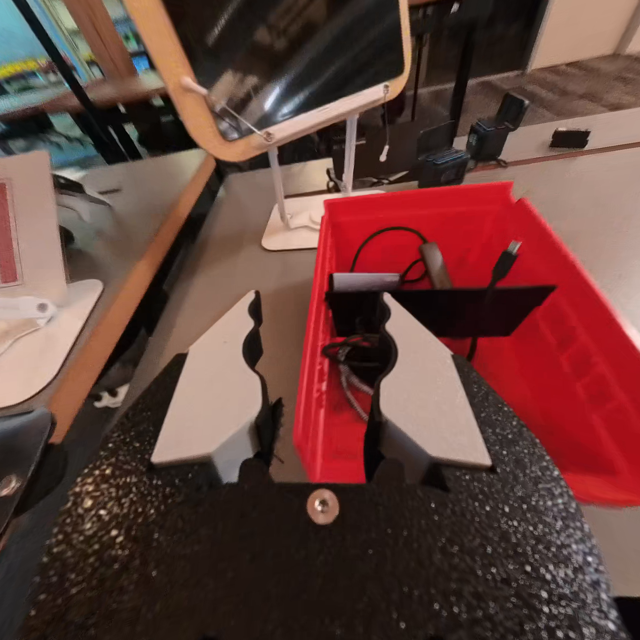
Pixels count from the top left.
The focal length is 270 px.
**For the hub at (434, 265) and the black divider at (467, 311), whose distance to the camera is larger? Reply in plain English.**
Out of the hub at (434, 265) and the black divider at (467, 311), the one further from the camera is the hub.

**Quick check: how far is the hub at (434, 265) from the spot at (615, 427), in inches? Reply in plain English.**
The hub at (434, 265) and the spot at (615, 427) sit about 8.0 in from each other.

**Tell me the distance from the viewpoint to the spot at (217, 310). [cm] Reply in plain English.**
The camera sees the spot at (217, 310) at a depth of 38.2 cm.

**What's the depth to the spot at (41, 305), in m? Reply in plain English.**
From the viewpoint of this photo, the spot at (41, 305) is 0.293 m away.

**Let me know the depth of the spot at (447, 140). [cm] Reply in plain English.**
The spot at (447, 140) has a depth from the camera of 48.3 cm.

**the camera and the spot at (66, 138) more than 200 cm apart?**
yep

